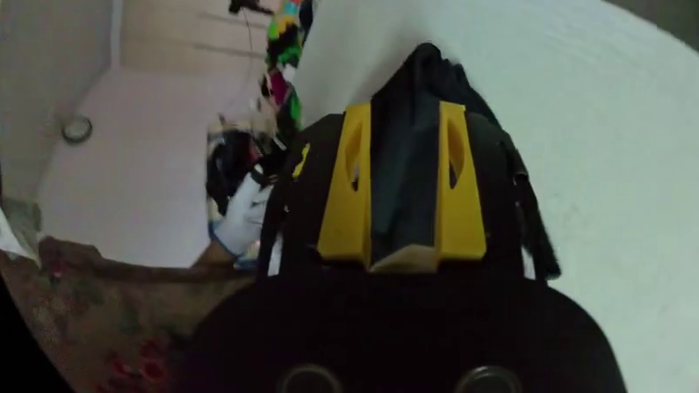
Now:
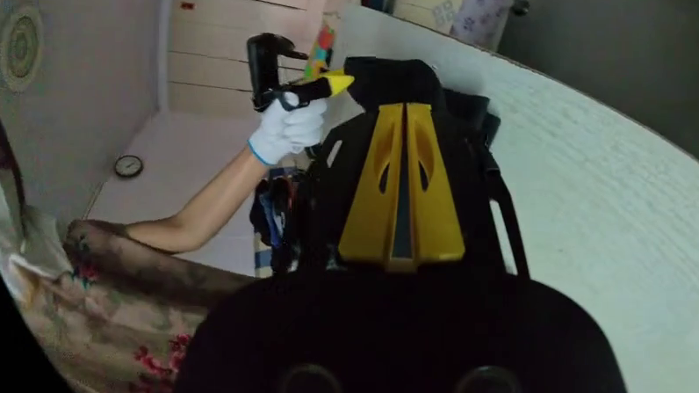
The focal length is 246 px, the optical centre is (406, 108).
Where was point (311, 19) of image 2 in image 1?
out of view
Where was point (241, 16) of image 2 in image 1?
out of view
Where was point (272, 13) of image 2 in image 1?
out of view
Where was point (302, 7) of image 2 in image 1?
out of view
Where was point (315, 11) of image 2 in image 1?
out of view
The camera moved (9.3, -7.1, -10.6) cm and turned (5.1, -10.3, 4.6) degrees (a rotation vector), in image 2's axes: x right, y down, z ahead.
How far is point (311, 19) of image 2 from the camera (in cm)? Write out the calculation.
Match in image 1: out of view, so can't triangulate
Depth ≈ 302.4 cm
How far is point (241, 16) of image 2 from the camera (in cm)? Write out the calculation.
Match in image 1: out of view, so can't triangulate
Depth ≈ 262.6 cm
